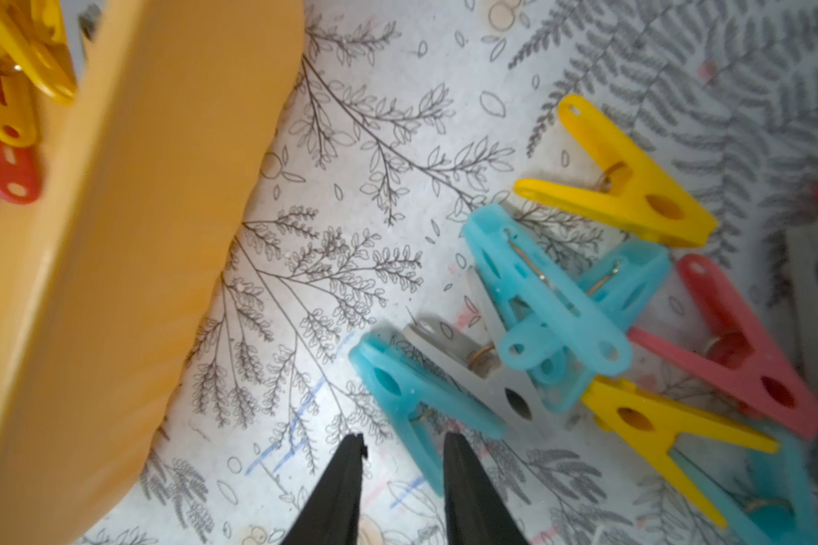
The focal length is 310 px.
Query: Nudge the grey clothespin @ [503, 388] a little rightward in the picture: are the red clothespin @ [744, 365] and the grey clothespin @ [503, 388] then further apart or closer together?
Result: Closer together.
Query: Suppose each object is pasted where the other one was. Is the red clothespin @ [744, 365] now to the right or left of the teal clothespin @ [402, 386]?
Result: Left.
